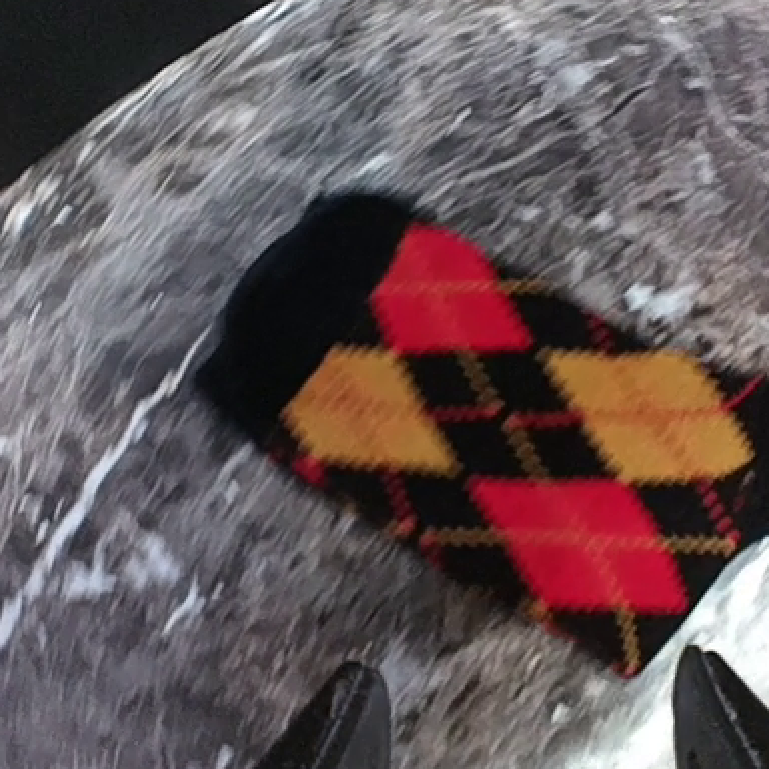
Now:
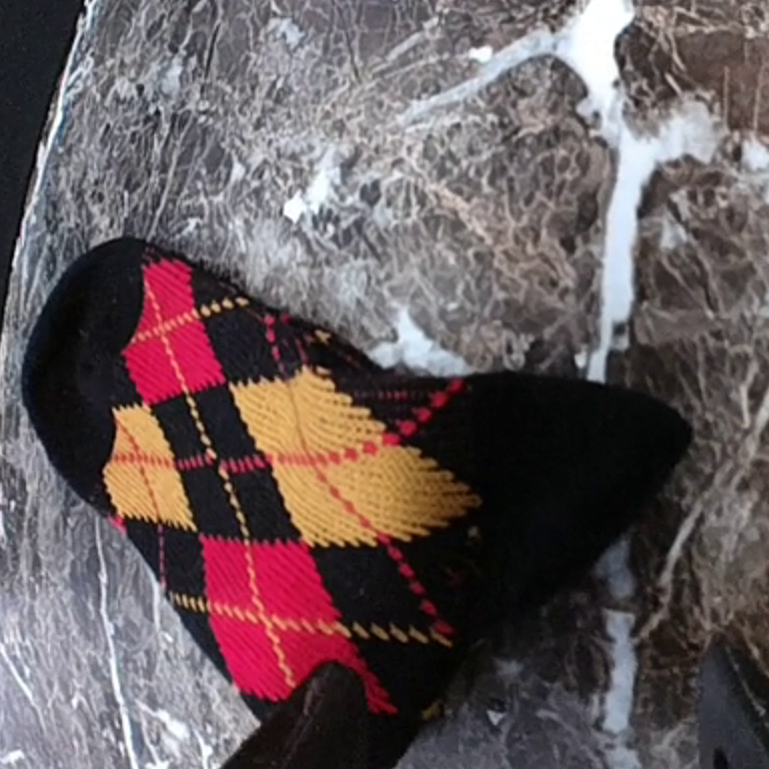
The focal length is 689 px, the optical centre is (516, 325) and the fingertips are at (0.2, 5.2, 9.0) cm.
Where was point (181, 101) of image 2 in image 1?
[575, 105]
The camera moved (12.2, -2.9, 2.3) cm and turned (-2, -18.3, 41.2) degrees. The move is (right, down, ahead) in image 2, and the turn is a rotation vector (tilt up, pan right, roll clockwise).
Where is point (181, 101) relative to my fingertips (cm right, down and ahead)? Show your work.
In image 1: (575, 105)
Lens distortion: too large to triangulate
Estimated depth ≈ 17.5 cm
Right of the camera ≈ -9.6 cm
Down from the camera ≈ -6.4 cm
Offset = (right, down, depth) − fingertips = (-9.6, -6.4, 17.5) − (0.2, 5.2, 9.0) = (-9.8, -11.6, 8.5) cm
If I closed now, would that point be between the fingertips? no
